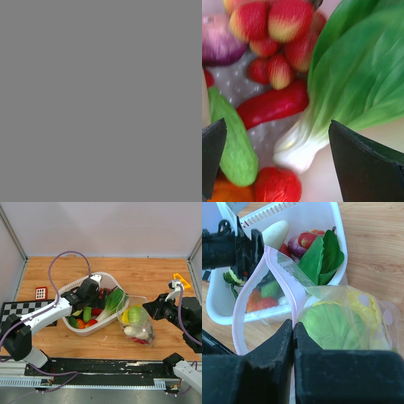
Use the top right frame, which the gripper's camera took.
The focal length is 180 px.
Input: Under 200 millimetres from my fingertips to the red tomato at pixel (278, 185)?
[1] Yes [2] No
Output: 1
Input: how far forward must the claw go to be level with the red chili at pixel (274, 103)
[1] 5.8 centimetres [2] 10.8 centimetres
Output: 1
